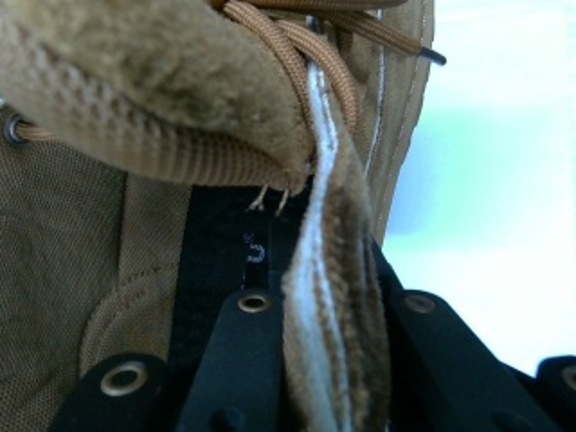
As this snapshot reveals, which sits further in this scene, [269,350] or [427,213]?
[427,213]

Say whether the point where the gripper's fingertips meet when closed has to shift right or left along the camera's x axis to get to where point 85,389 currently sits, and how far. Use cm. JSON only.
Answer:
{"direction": "left", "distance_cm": 3.6}

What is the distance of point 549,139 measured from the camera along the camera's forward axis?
34.0 centimetres

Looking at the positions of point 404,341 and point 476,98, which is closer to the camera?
point 404,341

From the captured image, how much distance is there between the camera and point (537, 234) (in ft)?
1.117

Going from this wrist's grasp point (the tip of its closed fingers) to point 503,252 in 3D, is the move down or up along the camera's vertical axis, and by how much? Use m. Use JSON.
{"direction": "down", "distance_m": 0.026}

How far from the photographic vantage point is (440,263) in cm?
35.9

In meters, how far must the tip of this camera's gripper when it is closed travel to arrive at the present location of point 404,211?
0.276

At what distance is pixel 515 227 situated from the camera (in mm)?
345

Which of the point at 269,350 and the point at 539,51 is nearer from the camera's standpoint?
the point at 269,350

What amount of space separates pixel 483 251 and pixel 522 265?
0.110 feet

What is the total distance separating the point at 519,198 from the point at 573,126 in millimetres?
75

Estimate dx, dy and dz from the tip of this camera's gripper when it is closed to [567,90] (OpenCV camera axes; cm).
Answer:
(23.4, -11.4, 22.6)

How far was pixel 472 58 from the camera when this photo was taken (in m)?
0.357

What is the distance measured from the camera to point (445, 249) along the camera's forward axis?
0.359 m

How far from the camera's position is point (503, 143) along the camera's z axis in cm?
34.9

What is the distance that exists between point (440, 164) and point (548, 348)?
182mm

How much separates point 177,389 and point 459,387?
42 mm

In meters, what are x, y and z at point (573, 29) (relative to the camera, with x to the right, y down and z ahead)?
(0.244, -0.160, 0.339)

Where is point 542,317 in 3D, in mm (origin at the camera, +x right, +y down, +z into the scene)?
(218, 87, 338)

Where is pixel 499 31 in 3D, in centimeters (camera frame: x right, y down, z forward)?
(18.9, -16.6, 35.3)

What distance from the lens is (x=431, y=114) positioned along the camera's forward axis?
365 millimetres

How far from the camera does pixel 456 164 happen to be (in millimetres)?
358

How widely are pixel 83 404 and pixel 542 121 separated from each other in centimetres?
39.6
